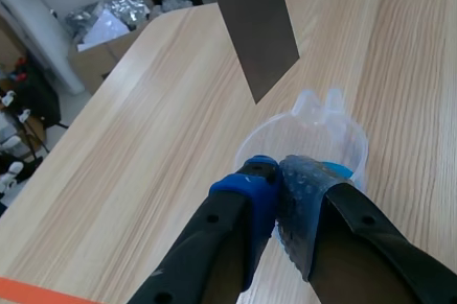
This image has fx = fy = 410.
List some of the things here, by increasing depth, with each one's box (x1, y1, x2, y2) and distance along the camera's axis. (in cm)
1. clear plastic cup: [234, 89, 368, 193]; 31.5 cm
2. cardboard box: [69, 23, 148, 94]; 219.7 cm

